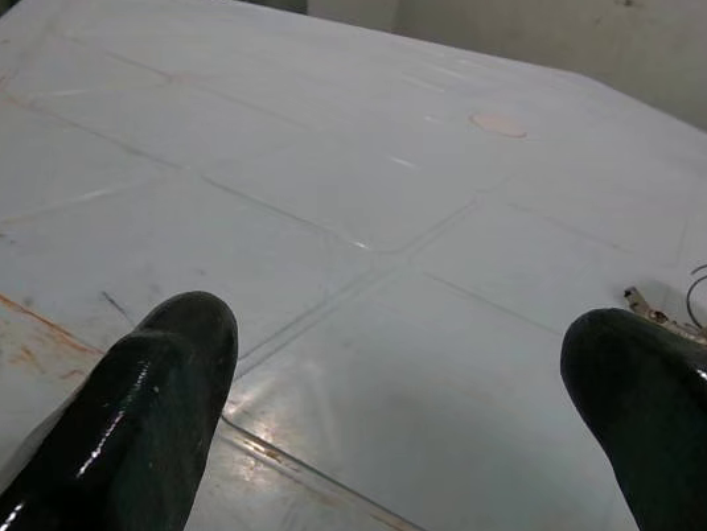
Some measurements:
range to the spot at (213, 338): 8.8 cm
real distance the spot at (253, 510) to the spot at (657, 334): 9.3 cm
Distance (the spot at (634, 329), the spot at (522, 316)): 13.1 cm
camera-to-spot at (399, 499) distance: 13.3 cm
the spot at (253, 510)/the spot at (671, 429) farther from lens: the spot at (253, 510)
